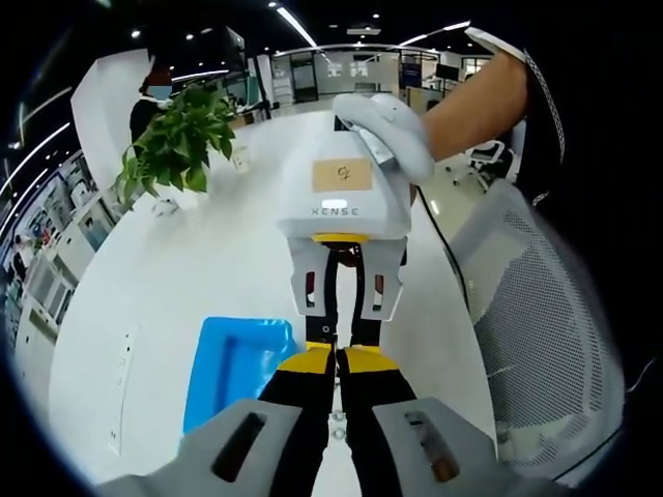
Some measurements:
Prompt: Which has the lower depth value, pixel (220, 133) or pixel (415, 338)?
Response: Pixel (415, 338).

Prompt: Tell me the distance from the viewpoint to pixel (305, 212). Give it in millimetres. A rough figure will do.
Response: 90 mm.

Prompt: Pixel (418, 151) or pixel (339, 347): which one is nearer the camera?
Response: Pixel (418, 151).

